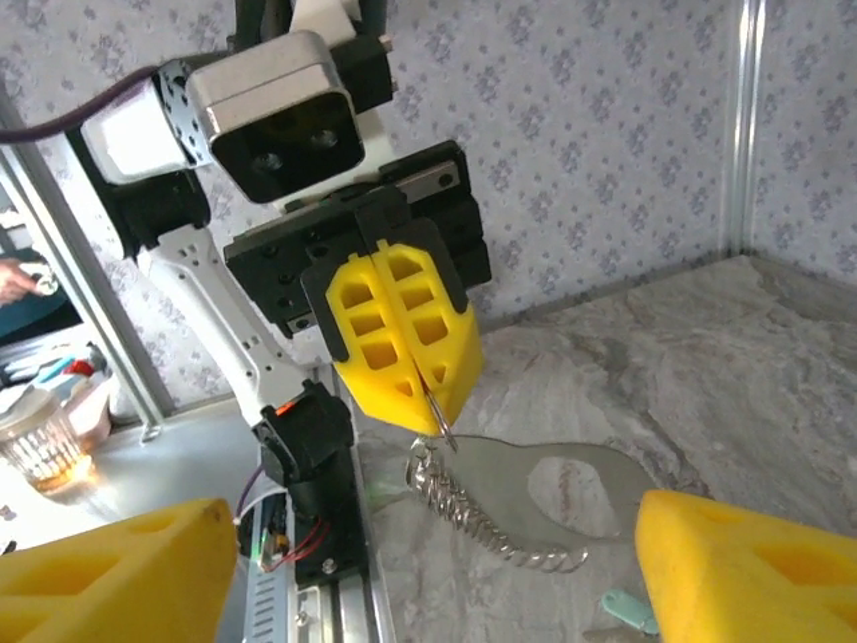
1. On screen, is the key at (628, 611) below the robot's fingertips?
yes
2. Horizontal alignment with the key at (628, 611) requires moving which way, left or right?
right
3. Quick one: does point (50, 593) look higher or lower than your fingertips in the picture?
lower
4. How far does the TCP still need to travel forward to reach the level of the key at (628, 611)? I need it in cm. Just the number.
20.2
